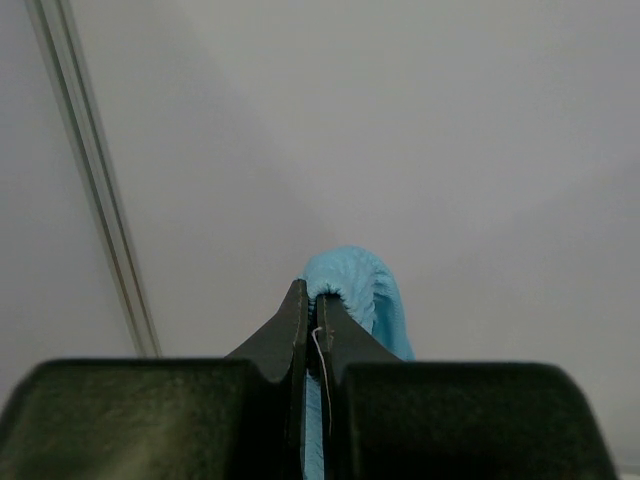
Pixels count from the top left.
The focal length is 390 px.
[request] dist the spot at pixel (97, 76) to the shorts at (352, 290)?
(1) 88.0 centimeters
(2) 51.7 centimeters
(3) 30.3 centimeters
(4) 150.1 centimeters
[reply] (2)
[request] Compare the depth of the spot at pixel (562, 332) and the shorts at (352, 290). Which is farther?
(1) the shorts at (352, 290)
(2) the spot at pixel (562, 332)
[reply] (2)
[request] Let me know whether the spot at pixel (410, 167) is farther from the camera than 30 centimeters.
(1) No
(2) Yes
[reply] (2)
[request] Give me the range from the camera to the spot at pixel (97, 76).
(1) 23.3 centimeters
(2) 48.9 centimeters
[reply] (2)
